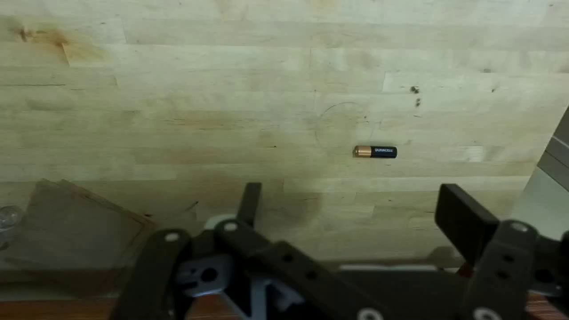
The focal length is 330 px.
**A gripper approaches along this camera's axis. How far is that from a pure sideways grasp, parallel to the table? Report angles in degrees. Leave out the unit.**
57

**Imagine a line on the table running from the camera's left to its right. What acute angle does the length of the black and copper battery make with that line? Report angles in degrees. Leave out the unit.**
3

